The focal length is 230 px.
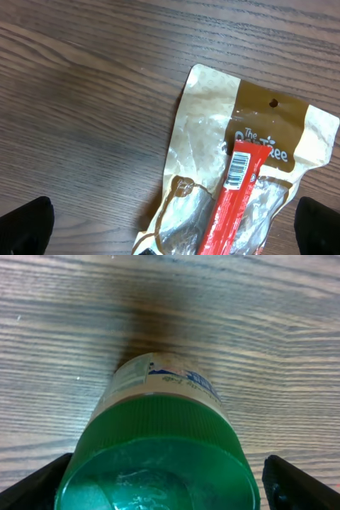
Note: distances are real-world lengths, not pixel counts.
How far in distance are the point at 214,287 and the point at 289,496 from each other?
4.11 inches

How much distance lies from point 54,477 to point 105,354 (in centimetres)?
7.8

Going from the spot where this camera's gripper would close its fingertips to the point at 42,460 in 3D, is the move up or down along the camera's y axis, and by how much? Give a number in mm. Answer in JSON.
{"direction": "down", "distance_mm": 22}

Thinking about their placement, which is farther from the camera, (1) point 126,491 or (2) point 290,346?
(2) point 290,346

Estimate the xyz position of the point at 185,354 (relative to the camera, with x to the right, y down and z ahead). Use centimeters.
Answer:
(1.0, -1.7, 13.9)

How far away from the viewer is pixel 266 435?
0.540ft

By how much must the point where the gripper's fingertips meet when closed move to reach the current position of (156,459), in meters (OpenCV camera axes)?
(-0.005, -0.013, -0.031)

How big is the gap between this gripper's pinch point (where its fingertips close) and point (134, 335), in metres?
0.08

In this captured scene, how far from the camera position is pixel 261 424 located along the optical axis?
16.1cm

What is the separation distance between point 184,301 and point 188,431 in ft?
0.28

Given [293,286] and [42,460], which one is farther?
[42,460]

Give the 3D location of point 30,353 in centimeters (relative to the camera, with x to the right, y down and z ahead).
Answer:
(-8.2, -1.7, 13.6)

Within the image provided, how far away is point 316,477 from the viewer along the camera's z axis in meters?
0.18

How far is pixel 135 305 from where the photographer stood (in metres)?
0.13

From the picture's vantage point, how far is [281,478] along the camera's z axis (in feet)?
0.26

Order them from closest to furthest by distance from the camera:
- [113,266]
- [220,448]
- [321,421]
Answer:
1. [220,448]
2. [113,266]
3. [321,421]

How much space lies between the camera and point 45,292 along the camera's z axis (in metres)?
0.12

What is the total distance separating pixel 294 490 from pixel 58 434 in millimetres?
145

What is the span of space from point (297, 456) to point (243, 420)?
0.189ft

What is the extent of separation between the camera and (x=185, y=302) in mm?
128

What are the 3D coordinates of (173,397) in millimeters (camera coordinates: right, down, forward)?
(1, 5, 80)

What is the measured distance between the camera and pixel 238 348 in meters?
0.14

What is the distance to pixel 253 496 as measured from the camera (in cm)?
7.1

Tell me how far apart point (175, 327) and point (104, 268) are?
0.160 feet

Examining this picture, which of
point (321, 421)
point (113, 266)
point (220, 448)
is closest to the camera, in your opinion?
point (220, 448)

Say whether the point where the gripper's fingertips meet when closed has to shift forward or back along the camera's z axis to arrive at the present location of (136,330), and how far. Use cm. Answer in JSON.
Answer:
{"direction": "forward", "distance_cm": 3.8}

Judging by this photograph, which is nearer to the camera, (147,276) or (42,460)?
(147,276)
